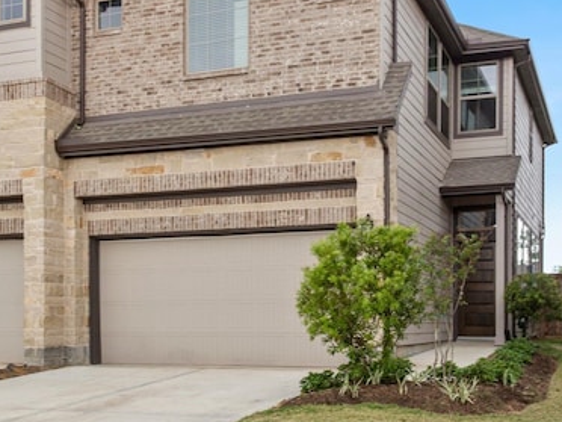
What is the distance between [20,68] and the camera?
13.8 meters

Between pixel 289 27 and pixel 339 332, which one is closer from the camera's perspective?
pixel 339 332

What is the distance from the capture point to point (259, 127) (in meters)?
12.6

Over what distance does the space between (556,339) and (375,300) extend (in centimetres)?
1120

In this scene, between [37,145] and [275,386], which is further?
[37,145]

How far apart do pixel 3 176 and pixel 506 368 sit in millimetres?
8109

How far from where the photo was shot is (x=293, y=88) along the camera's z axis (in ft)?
42.9

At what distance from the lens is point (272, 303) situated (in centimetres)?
1299

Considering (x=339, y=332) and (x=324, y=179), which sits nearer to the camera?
(x=339, y=332)

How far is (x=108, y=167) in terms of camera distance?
44.9ft

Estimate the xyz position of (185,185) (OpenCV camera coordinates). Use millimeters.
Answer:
(-1435, -386, 13199)

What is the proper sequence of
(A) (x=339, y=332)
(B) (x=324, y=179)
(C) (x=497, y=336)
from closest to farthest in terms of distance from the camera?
1. (A) (x=339, y=332)
2. (B) (x=324, y=179)
3. (C) (x=497, y=336)

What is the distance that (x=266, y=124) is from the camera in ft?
41.4

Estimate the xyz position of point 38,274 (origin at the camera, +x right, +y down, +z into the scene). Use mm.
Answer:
(-3679, 961, 13428)

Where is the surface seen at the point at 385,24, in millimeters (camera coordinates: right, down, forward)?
(1552, -2746, 12957)

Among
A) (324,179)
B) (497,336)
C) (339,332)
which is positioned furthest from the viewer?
(497,336)

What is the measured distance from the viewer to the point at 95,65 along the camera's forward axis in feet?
47.0

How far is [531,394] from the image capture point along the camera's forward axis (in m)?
9.86

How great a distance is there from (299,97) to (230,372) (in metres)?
4.09

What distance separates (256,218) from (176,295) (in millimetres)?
1852

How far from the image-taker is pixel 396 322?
370 inches

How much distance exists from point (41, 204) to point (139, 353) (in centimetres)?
274

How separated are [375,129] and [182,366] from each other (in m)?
4.60
